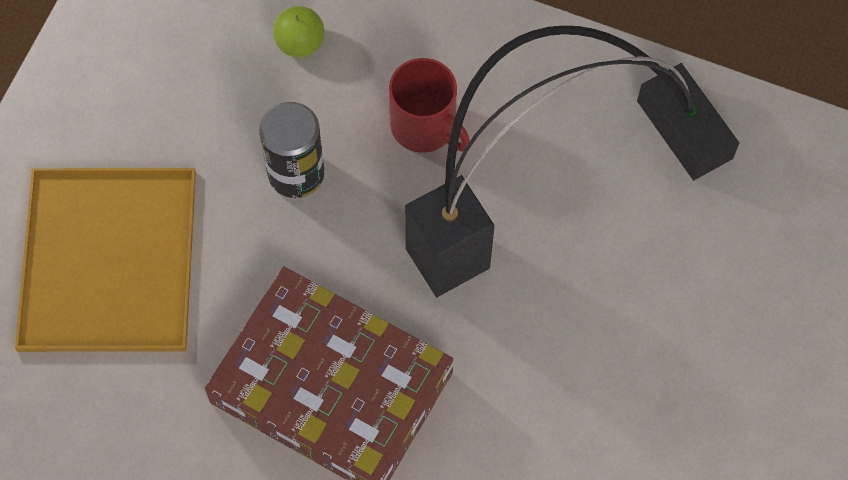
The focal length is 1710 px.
Could you check if the box at pixel x=329, y=379 is closer to the camera than 1.4 m? True or false?
=> False
Could you check if the can at pixel x=292, y=149 is closer to the camera than 4.4 m? True or false?
=> True
Could you check if the surface at x=335, y=173 is closer to the camera than 3 m? True or false?
=> True
Could you check if the surface at x=817, y=64 is closer to the camera than 2 m? True or false?
=> False
Could you check if the mug at pixel x=424, y=98 is closer to the camera than 3 m? True or false?
=> True
Could you check if the tray at pixel x=107, y=260 is closer to the camera than 1.3 m? True or false?
=> False
How far off is the surface at x=583, y=115 from whoever took this picture? A rough figure will do. Use a full sentence.
=> The distance from the camera to the surface at x=583, y=115 is 2.0 m.
Please report the distance between the lens and the surface at x=585, y=204. A rough figure will do. Use a full sentence.
=> The surface at x=585, y=204 has a depth from the camera of 2.0 m.
